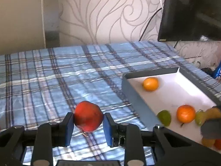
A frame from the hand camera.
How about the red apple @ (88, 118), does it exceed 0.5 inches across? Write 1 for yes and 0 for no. 1
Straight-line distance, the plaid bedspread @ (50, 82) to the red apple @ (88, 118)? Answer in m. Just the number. 0.246
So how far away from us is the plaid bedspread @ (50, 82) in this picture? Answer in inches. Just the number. 14.5
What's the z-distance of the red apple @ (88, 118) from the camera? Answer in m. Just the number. 0.141
